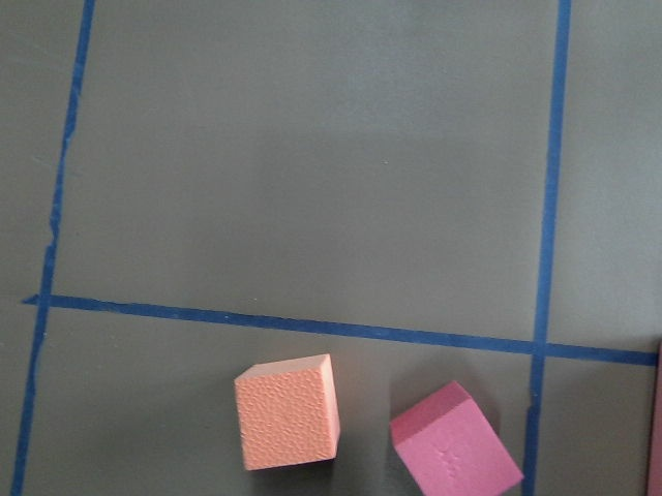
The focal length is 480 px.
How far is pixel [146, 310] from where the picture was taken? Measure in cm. ~39.0cm.
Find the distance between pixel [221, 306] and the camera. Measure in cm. ~38.6cm.
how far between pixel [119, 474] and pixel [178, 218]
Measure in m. ~0.211m.
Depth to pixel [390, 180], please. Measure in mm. ~384mm.
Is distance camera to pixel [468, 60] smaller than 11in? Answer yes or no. No.
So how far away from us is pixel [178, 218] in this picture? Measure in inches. ~15.5in.
